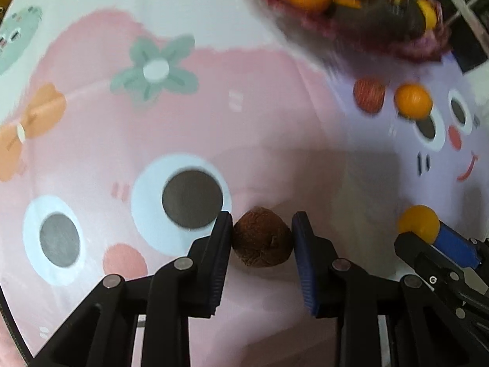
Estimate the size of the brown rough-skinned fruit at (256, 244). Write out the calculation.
Physical size ≈ 2.8 cm
Opposite edges: (239, 259), (283, 221)
Size in pixels = sqrt((283 - 239)^2 + (259 - 221)^2) = 58 px
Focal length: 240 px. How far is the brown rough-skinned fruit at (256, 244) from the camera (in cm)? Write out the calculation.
Depth = focal length * physical size / size in pixels = 240 * 2.8 / 58 = 11.6 cm
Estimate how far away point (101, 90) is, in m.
0.157
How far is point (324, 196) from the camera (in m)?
0.175
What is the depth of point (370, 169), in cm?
18.9
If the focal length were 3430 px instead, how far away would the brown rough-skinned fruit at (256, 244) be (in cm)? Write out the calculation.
Depth = focal length * physical size / size in pixels = 3430 * 2.8 / 58 = 165.6 cm
